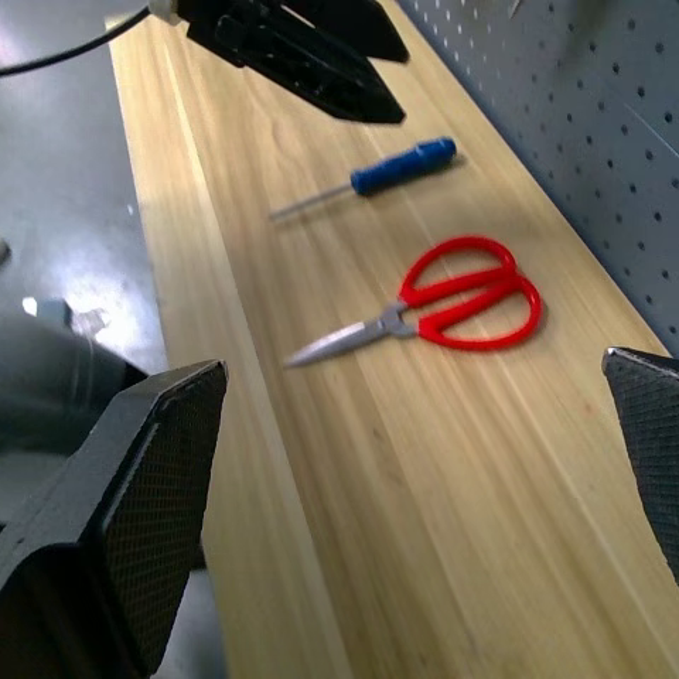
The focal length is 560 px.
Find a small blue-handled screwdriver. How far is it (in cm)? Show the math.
Position in the image: (434, 154)
Edges: (270, 216), (454, 146)
Span in the image = √((454 - 270)² + (216 - 146)²) = 197 px
Actual span ≈ 15.2 cm
Depth = focal length · actual span / span in the image = 560 · 15.2 / 197 = 43.2 cm
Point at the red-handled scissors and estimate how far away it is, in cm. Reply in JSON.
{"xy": [501, 282], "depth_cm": 36.5}
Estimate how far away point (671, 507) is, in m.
0.08
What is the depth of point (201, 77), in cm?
52.2
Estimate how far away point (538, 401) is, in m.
0.32
